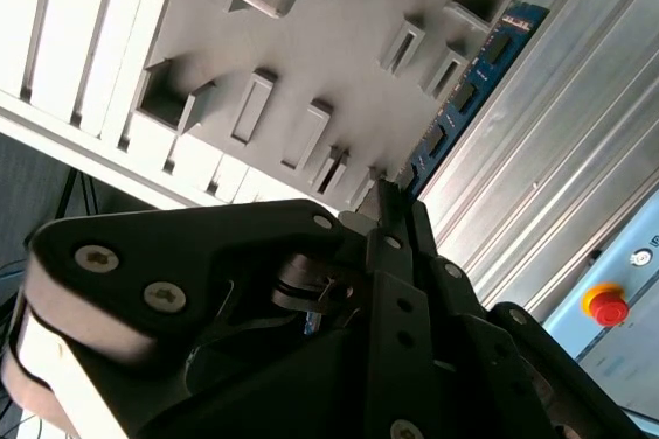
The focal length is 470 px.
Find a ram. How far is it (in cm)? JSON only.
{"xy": [476, 83], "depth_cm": 14.5}
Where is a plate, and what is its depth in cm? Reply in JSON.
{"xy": [328, 40], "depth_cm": 33.0}
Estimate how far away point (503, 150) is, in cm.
37.4
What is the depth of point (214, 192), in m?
0.41
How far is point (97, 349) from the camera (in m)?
0.07
